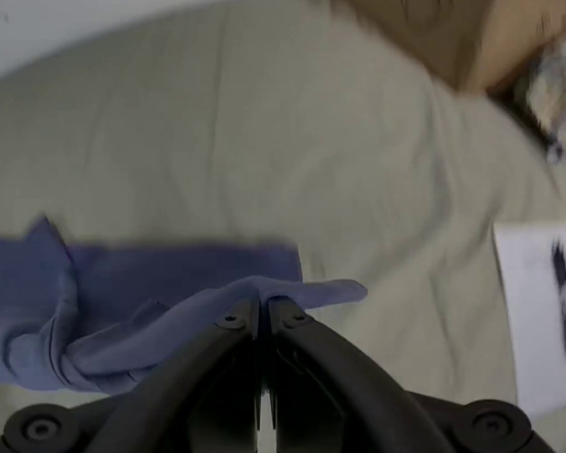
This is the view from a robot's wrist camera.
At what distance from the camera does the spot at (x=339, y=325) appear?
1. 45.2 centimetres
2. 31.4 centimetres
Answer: 2.
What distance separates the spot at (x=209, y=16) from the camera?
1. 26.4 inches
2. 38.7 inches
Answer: 1.
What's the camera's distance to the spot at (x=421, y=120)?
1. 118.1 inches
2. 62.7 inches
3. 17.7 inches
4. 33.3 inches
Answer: 3.
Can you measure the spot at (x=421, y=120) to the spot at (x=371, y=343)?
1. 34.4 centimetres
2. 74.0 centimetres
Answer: 1.
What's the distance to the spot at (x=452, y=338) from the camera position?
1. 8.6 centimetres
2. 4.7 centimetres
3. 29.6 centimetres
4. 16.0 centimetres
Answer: 3.
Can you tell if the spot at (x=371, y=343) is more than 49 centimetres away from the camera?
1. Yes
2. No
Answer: 2.
